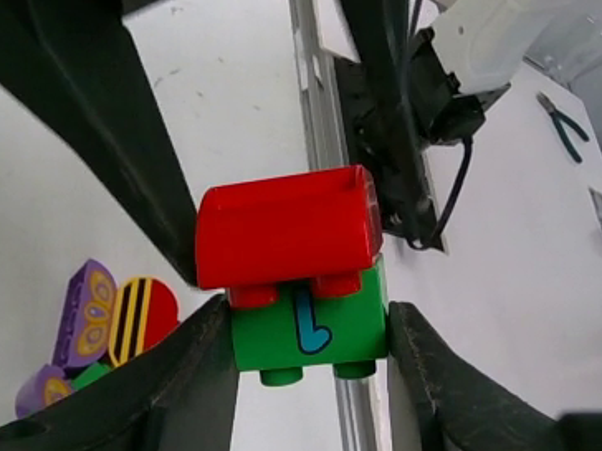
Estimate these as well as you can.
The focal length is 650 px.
which of the spot at (457, 22) and the spot at (162, 425) does the camera see from farther away
spot at (457, 22)
What's the distance to the spot at (30, 281) from the camera position in m? No need to be exact. Digits only.
0.38
Looking at this photo, what's the depth of the spot at (473, 47) in m? No need to be exact. Digits only.
0.48
Can you tell how far the spot at (151, 443) is from the camera in m? No need to be exact. Digits only.
0.08
depth from camera for the spot at (71, 415)
In m, please. No need to be exact. Digits only.
0.08
